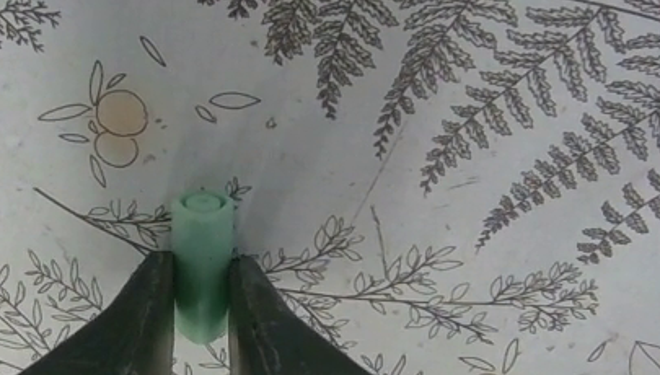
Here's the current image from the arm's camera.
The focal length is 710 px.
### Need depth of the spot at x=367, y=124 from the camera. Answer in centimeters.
13.9 centimeters

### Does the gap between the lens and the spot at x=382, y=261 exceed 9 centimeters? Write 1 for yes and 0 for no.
1

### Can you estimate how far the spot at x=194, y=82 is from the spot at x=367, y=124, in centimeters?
3.4 centimeters

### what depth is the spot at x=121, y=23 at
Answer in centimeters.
12.5 centimeters

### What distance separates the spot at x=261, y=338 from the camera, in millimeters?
95 millimeters

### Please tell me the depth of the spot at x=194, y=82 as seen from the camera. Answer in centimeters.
13.1 centimeters

